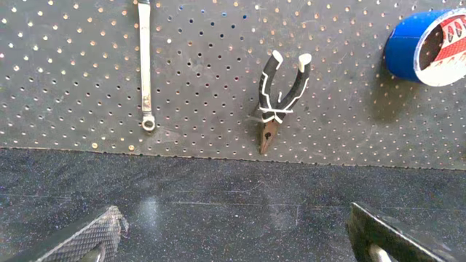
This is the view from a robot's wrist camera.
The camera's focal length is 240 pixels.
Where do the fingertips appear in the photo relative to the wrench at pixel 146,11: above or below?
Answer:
below
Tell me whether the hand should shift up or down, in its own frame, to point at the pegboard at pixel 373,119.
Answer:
down
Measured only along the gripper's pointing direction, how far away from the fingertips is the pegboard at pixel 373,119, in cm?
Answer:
28.4 cm
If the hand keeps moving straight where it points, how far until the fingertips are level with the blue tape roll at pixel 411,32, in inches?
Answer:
9.9 in
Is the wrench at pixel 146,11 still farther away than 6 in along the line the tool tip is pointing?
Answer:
yes
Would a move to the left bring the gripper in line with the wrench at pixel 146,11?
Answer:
yes
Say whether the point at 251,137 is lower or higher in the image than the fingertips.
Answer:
higher
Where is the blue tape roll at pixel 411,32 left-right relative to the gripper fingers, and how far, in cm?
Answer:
20.7 cm right
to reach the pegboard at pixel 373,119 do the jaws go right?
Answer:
yes
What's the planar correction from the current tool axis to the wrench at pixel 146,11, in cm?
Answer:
10.7 cm left, 7.8 cm up
